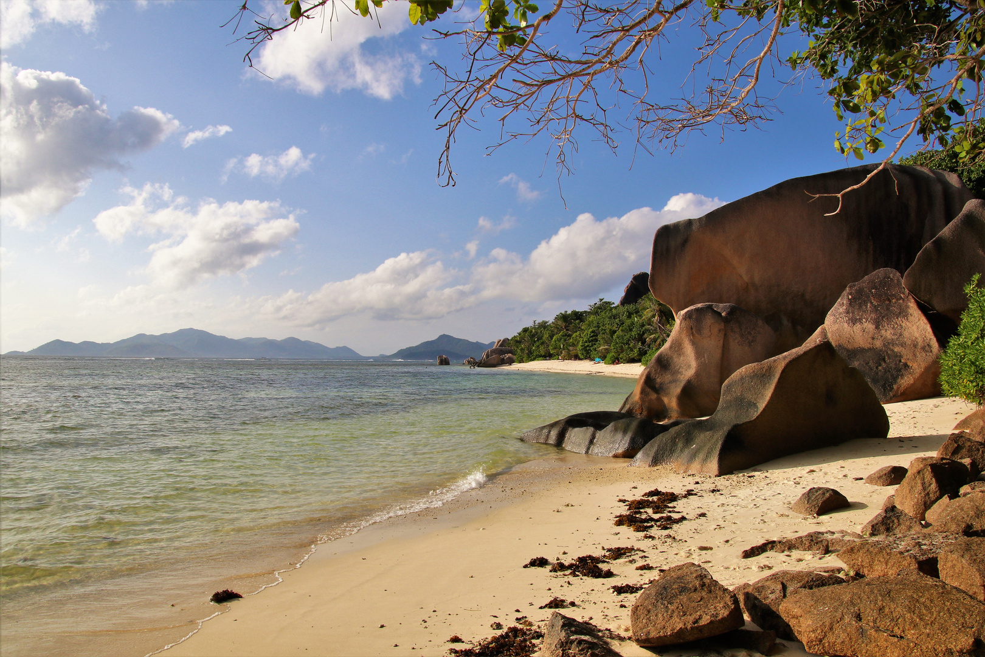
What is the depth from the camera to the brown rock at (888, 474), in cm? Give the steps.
Edges: (864, 478), (906, 473)
Physical size across the line of sight ≈ 39.6 cm
Size in the image = √((906 - 864)² + (478 - 473)²) = 42 px
Focal length ≈ 530 px
Distance from the camera = focal length × physical size / size in the image = 530 × 39.6 / 42 = 499.7 cm
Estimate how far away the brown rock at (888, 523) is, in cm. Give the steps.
Edges: (861, 532), (922, 524)
Physical size across the line of sight ≈ 38.7 cm
Size in the image = √((922 - 861)² + (532 - 524)²) = 62 px
Distance from the camera = focal length × physical size / size in the image = 530 × 38.7 / 62 = 330.8 cm
